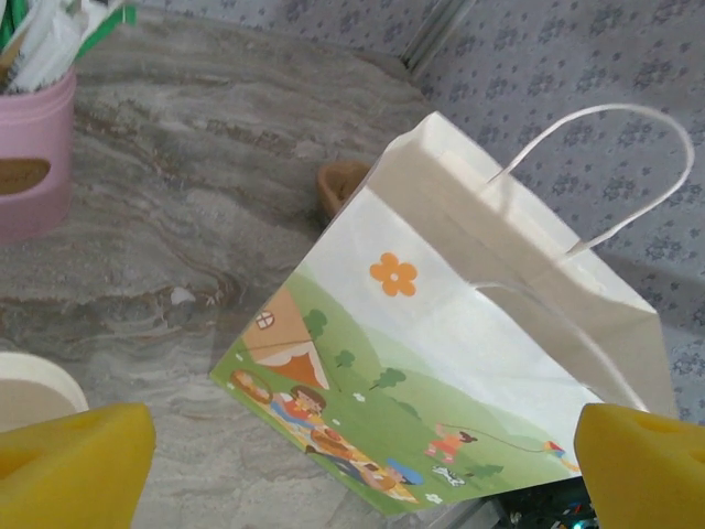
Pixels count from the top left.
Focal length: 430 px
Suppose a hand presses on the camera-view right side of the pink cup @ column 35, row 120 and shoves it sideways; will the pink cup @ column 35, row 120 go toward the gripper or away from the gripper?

away from the gripper

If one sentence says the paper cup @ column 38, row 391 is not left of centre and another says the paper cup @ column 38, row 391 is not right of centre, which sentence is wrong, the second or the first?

the first

